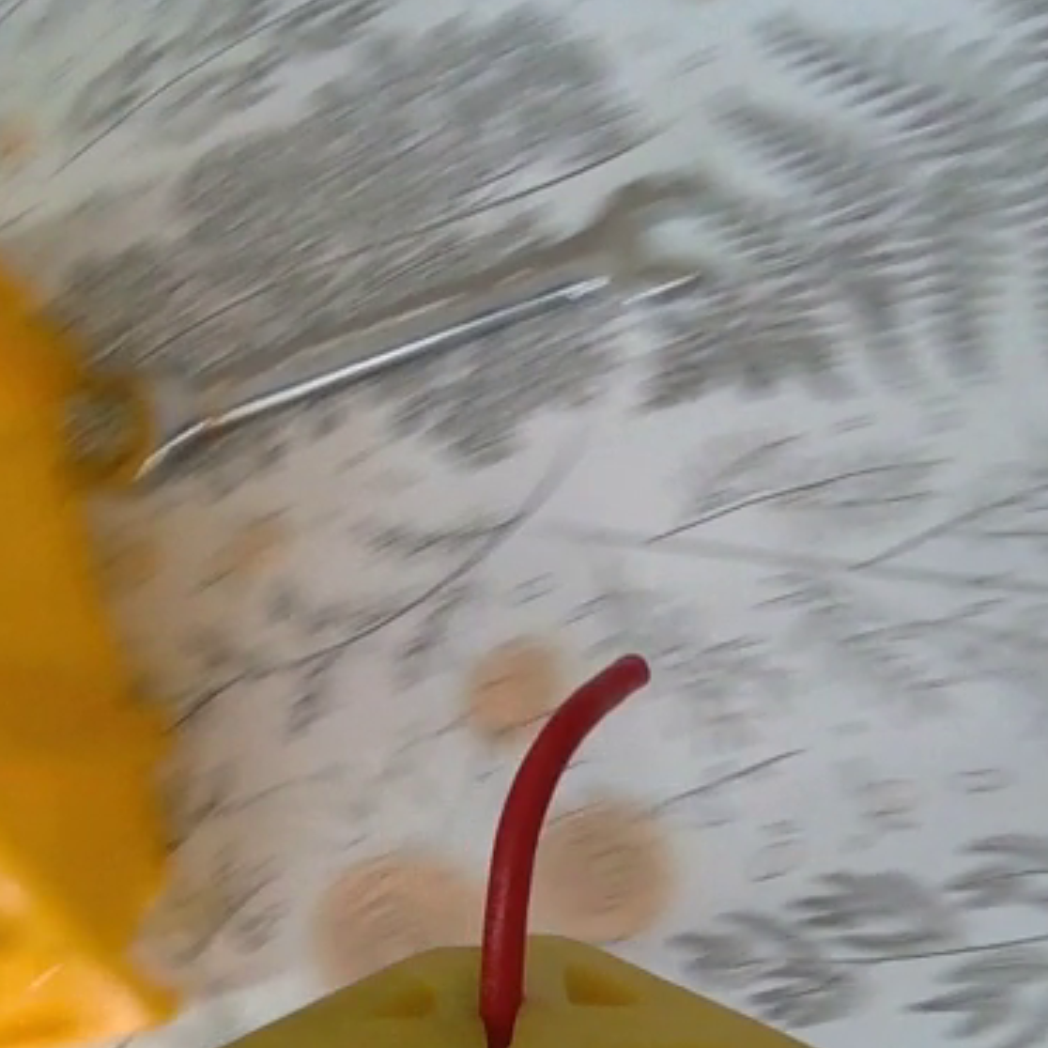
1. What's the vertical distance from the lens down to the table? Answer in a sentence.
The camera is at 0.218 meters.
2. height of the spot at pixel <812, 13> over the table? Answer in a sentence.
It's 0.000 meters up.
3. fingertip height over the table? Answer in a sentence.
The drop is 0.123 meters.
